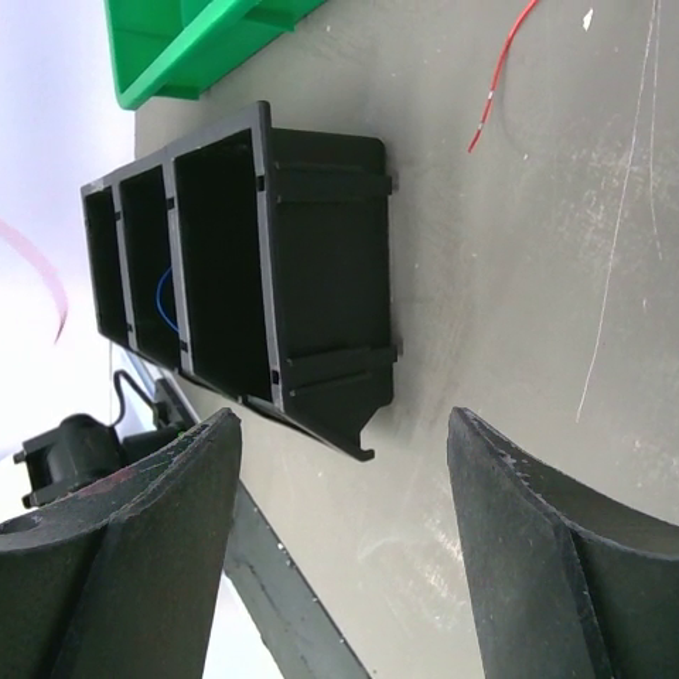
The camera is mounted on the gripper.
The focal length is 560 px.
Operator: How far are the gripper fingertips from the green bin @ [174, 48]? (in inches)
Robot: 12.1
